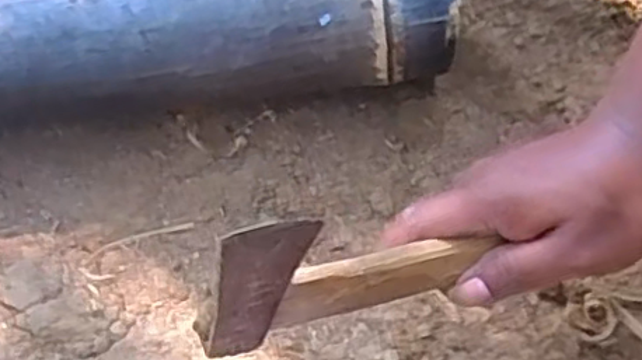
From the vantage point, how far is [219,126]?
0.558 m

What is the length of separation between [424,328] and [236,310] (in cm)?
19.1

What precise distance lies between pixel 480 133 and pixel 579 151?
6.77 inches

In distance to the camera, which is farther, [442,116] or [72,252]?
[442,116]

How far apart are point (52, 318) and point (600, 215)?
0.318m

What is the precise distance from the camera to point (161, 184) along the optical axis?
0.540 meters

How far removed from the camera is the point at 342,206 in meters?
0.547

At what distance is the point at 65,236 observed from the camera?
1.699ft

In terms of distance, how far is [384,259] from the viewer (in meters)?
0.389

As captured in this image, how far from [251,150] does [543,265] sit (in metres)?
0.227

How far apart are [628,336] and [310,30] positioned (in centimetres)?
26.9

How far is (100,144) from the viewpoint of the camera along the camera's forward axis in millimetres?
554

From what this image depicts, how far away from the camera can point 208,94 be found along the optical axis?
51.7 centimetres

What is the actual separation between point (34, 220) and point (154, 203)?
0.083 meters

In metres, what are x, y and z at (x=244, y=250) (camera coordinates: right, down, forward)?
(-0.032, 0.028, 0.326)

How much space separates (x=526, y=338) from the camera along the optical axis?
51.8 cm

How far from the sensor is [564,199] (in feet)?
1.280

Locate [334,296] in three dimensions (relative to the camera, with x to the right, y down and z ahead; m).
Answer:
(0.005, 0.055, 0.385)

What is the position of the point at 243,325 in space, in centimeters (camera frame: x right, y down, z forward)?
(-3.6, 6.6, 36.5)
